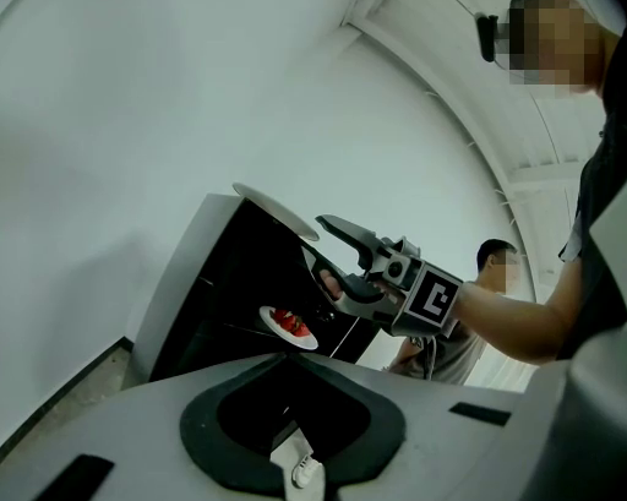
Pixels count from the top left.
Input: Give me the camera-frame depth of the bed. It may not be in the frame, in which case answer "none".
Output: none
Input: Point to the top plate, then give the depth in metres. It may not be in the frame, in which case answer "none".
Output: (274,208), 0.215m
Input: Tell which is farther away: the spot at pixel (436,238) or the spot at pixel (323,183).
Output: the spot at pixel (436,238)
